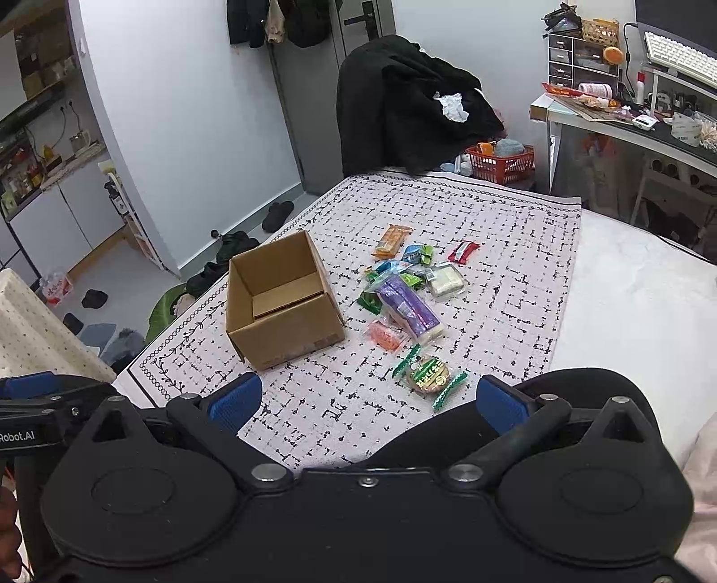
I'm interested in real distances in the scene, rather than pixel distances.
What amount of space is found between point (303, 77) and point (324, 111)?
228 mm

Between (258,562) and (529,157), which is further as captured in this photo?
(529,157)

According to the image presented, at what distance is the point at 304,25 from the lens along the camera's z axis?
1.098 m

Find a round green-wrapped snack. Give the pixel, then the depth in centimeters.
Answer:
[427, 376], 41.4 centimeters

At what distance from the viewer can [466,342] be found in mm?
465

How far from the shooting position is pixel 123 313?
1.448 meters

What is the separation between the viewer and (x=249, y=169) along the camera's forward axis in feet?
5.470

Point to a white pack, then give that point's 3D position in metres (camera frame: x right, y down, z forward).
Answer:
[445, 278], at (0.126, -0.027, 0.538)

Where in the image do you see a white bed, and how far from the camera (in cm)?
[636,291], 46.9 cm

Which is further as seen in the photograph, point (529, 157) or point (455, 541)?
point (529, 157)

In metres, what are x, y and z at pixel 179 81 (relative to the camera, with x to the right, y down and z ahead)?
(-0.878, -0.990, 1.127)

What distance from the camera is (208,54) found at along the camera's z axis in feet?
3.856

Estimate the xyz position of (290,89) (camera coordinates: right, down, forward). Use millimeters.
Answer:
(-430, -1134, 1559)

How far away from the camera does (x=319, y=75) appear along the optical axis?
4.580 feet

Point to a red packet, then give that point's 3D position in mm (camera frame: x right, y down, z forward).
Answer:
(464,250), at (176, -83, 595)

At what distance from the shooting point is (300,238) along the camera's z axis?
1.925ft

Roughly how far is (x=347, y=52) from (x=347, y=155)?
75.7 cm

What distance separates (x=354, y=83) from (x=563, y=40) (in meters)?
0.647

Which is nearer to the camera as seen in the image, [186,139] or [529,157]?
[529,157]

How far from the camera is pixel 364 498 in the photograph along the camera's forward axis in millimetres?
50

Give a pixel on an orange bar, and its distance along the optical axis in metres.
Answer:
(392,239), 0.655 metres

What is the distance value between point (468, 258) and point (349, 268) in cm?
22.8

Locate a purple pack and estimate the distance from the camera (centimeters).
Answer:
[410, 307], 47.9 centimeters
